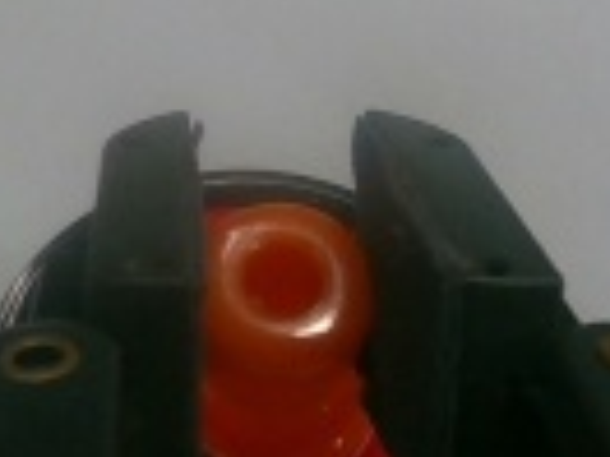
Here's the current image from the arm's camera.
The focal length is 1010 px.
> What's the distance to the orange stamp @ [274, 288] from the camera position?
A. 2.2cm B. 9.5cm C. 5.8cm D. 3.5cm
B
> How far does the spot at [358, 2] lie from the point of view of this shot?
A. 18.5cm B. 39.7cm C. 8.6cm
A
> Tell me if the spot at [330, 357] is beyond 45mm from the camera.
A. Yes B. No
A
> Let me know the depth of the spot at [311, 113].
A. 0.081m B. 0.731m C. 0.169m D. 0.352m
C
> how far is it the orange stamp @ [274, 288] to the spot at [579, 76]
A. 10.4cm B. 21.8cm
A
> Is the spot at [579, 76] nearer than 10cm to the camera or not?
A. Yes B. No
B
